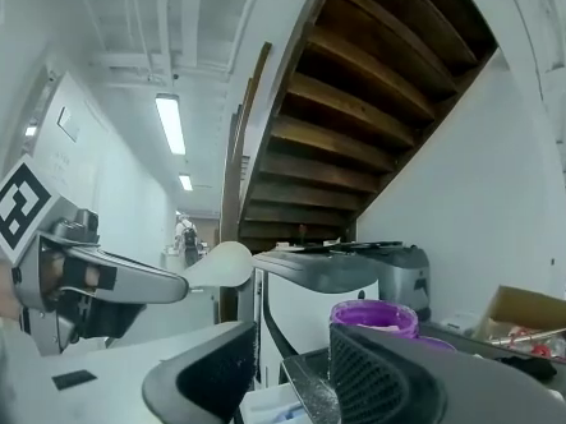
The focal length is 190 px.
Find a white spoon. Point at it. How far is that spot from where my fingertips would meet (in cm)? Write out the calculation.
Where the fingertips would meet: at (280, 321), depth ≈ 10.7 cm
White spoon: at (217, 265), depth ≈ 19.0 cm
Forward = object depth - fingertip depth = 19.0 - 10.7 = 8.3 cm
Right of the fingertips ≈ -6.9 cm
Down from the fingertips ≈ -1.8 cm
Total distance = √(forward² + right² + down²) = √(8.3² + (-6.9)² + (-1.8)²) = 10.9 cm
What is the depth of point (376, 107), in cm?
117.0
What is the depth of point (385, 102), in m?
1.119
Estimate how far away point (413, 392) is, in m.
0.043
